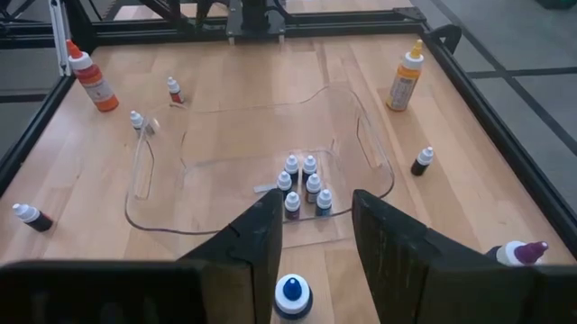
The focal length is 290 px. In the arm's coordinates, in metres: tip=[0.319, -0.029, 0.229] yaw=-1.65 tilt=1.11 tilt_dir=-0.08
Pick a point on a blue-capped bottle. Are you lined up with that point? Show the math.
Blue-capped bottle: at (293, 294)
Going straight down, the gripper lands: below the image
Offset right in the image ~ -0.007 m
Offset up in the image ~ 0.018 m
Image right, in the arm's axes = (cos(yaw), sin(yaw)) = (cos(-1.65), sin(-1.65)) = (-0.079, -0.997)
Image up, in the arm's axes = (-sin(yaw), cos(yaw)) = (0.997, -0.079)
Move = offset right * image right + offset up * image up = -0.007 * (-0.079, -0.997) + 0.018 * (0.997, -0.079) = (0.018, 0.006) m
Target = tip + move = (0.319, -0.029) + (0.018, 0.006) = (0.337, -0.023) m
Length of the move = sqrt(0.018**2 + 0.006**2) = 0.019 m
Lined up (within 0.02 m)? 0.019 < 0.02, so yes
